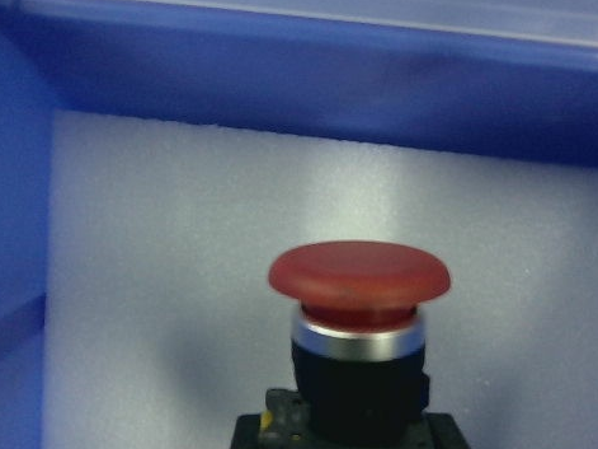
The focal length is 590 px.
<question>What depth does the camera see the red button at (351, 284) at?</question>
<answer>~126 mm</answer>
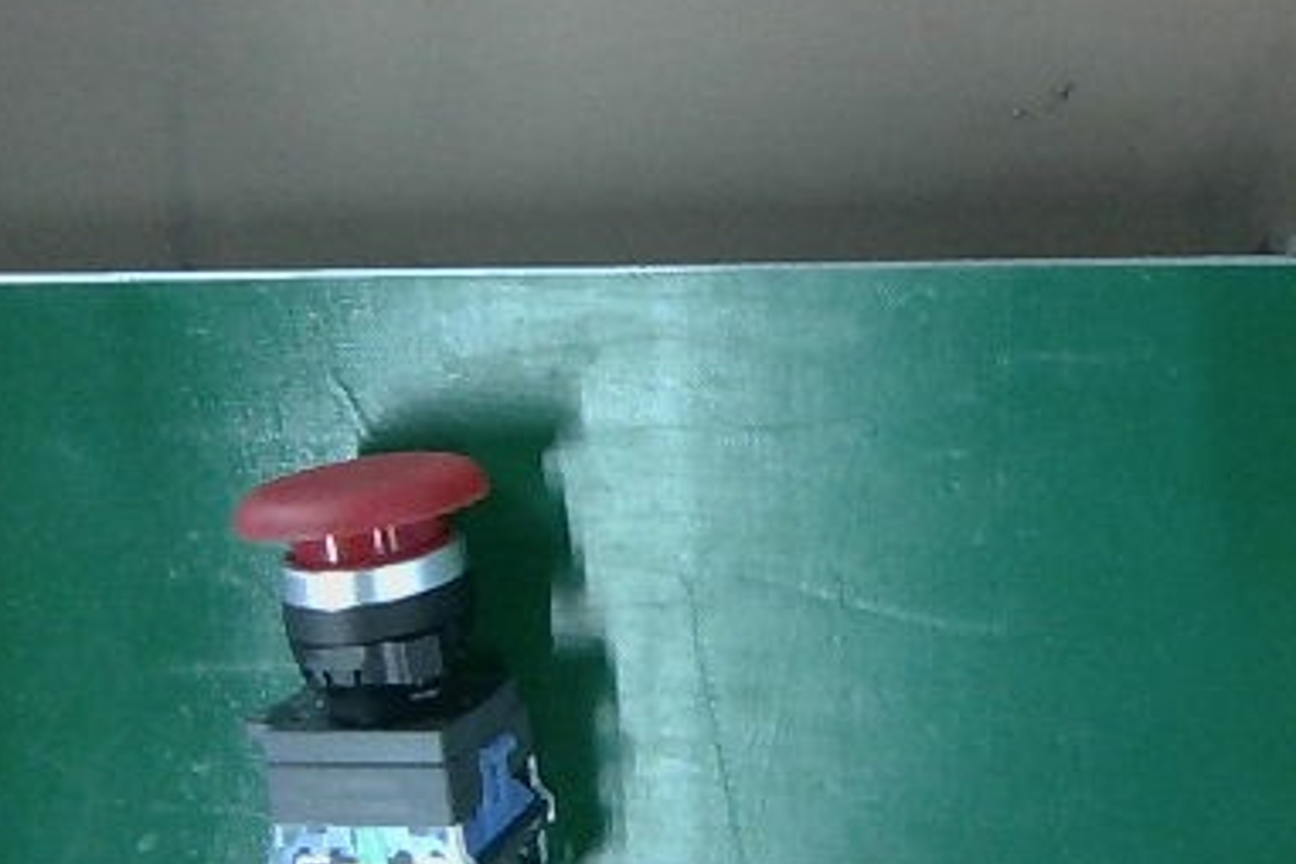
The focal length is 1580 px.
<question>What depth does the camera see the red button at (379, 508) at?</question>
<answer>~255 mm</answer>
